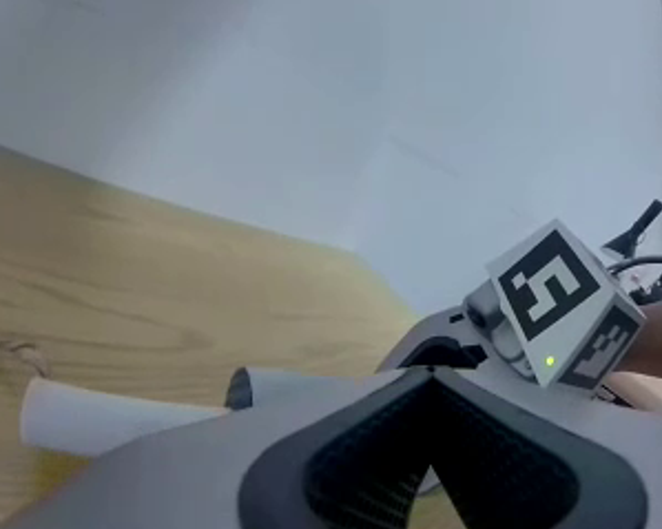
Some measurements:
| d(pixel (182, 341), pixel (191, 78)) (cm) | 31.0 |
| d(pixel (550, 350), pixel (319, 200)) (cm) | 46.8 |
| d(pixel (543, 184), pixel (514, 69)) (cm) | 45.4 |
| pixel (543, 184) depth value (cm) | 88.5 |
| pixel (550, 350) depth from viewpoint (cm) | 14.9 |
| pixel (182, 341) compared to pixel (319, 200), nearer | pixel (182, 341) |
